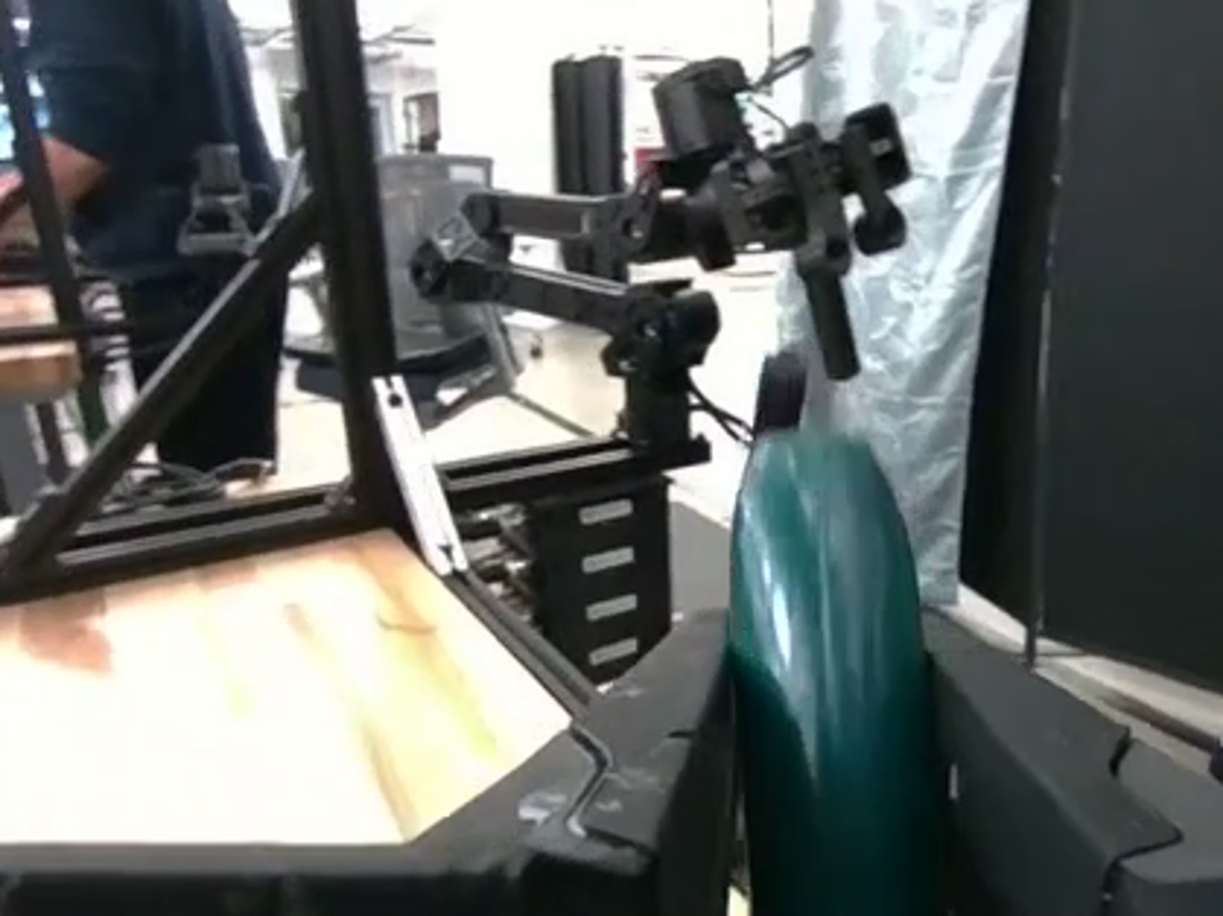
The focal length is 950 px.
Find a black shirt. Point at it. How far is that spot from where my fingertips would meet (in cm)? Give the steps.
Where the fingertips would meet: pixel (823, 676), depth ≈ 11.0 cm
Black shirt: pixel (135, 39), depth ≈ 148.1 cm
Forward = object depth − fingertip depth = 148.1 − 11.0 = 137.1 cm
Right of the fingertips ≈ -96.1 cm
Down from the fingertips ≈ -76.7 cm
Straight-line distance = √(forward² + right² + down²) = √(137.1² + (-96.1)² + (-76.7)²) = 184.2 cm
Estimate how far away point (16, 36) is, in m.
1.457
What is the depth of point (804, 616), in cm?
9.0
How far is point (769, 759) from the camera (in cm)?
8.9
